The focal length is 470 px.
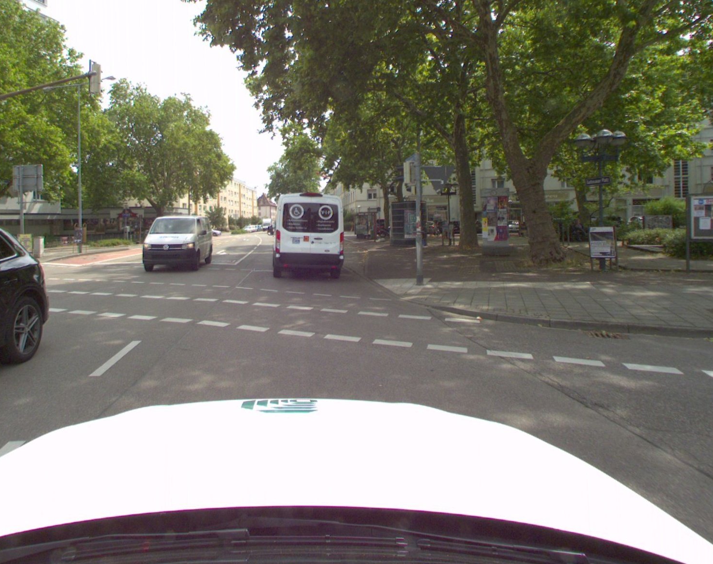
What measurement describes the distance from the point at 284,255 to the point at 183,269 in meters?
5.39

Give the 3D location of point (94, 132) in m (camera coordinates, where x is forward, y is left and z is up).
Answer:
(33.25, 20.95, 11.59)

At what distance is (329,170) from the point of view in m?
40.7

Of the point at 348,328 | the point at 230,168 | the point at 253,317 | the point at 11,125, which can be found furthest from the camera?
the point at 230,168

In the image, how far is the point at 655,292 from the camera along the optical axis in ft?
34.4

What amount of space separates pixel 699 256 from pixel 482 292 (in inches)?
385

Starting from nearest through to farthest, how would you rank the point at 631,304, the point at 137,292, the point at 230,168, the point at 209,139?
1. the point at 631,304
2. the point at 137,292
3. the point at 209,139
4. the point at 230,168

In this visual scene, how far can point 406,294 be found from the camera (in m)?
11.1

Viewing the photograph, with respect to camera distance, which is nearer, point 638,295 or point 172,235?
point 638,295

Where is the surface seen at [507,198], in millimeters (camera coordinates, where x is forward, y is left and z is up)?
(20207, -5887, 3433)

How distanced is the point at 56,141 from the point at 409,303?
29281mm

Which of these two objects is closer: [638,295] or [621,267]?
[638,295]

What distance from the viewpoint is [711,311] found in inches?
344

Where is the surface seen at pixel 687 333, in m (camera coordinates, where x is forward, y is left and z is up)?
(7.73, -4.53, -0.66)

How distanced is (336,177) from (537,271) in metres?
32.0

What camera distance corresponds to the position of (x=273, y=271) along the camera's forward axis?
15.5 meters

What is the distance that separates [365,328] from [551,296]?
15.2 feet

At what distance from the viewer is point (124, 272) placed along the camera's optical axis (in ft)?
49.3

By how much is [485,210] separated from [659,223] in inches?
515

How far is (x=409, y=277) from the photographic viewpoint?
1412cm

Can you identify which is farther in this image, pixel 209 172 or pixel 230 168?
pixel 230 168

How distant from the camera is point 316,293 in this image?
10.9 metres

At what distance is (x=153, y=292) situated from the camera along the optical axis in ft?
33.4
